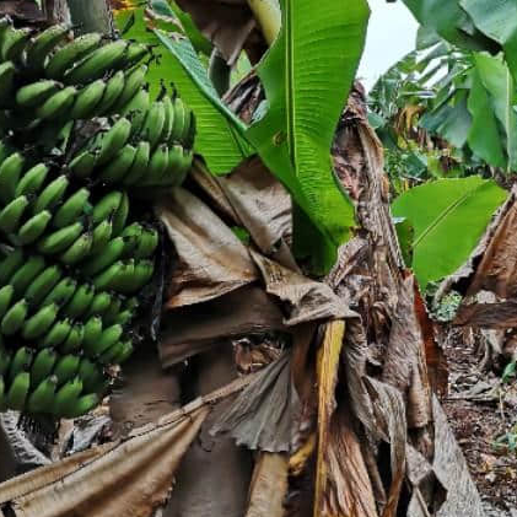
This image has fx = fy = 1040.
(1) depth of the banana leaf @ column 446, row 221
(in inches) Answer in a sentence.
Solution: The depth of the banana leaf @ column 446, row 221 is 155.1 inches.
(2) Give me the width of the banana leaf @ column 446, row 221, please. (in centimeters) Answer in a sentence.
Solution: The width across the banana leaf @ column 446, row 221 works out to 33.5 centimeters.
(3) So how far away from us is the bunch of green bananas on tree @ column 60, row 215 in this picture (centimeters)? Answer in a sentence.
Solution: The camera sees the bunch of green bananas on tree @ column 60, row 215 at a depth of 195.5 centimeters.
